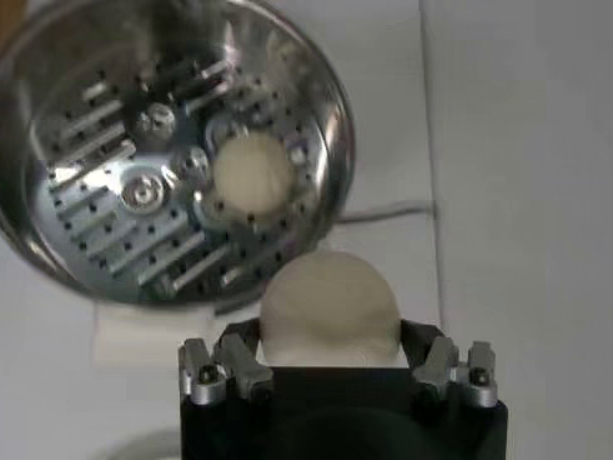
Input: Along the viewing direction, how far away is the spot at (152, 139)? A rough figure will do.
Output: 16 in, roughly.
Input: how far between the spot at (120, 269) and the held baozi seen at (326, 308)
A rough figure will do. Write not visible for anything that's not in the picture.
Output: Close to 9 in.
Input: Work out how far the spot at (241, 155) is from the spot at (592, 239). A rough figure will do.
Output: It's about 23 in.
